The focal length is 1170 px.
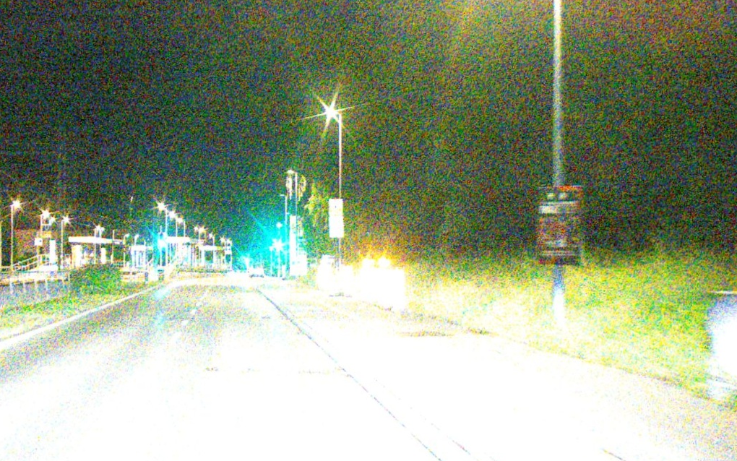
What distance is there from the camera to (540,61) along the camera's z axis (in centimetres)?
4874

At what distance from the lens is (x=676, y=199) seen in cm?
3329

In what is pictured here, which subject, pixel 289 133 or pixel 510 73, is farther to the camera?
pixel 289 133

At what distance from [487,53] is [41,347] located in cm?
2982

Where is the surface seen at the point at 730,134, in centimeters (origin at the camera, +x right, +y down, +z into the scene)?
(940, -237, 3169)

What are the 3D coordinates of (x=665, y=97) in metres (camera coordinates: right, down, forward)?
(8.48, -3.64, 34.70)

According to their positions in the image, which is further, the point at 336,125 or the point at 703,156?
the point at 336,125

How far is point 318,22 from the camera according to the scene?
230 ft

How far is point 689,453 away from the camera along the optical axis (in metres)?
9.02

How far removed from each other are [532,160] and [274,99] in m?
25.6

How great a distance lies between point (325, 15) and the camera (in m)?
71.0

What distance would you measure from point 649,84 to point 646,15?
48.1 feet

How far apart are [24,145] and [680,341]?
106ft

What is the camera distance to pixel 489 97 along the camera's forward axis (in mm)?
48393

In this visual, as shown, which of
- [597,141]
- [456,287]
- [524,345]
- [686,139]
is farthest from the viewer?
[597,141]

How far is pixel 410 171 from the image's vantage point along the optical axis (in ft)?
237

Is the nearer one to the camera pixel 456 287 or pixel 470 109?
pixel 456 287

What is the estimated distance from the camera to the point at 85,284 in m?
42.1

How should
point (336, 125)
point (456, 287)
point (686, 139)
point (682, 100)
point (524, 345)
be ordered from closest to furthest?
1. point (524, 345)
2. point (456, 287)
3. point (686, 139)
4. point (682, 100)
5. point (336, 125)

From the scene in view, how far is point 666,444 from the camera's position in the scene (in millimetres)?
9433

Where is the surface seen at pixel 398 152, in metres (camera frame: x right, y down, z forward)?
(1.80, -4.54, 71.88)

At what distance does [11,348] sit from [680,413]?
12.0 m

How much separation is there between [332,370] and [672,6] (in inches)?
1386
